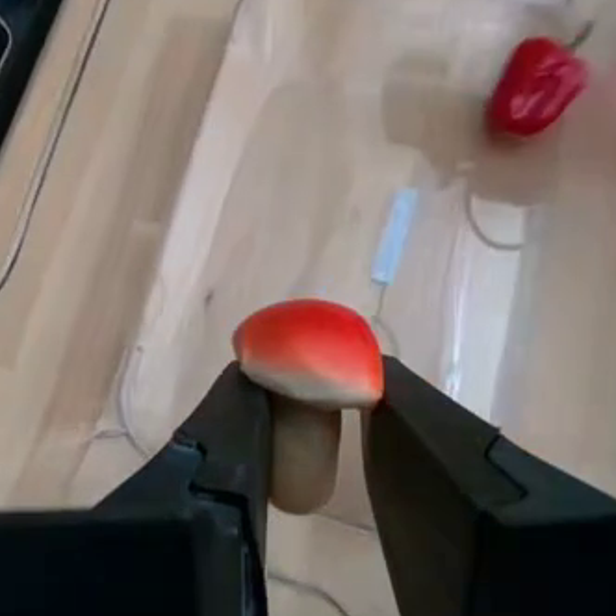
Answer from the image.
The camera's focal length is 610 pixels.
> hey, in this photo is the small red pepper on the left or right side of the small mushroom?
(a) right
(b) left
a
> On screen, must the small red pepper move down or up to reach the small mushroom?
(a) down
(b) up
a
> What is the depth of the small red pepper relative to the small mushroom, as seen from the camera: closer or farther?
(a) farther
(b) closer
a
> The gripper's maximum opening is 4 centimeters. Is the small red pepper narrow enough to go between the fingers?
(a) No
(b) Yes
b
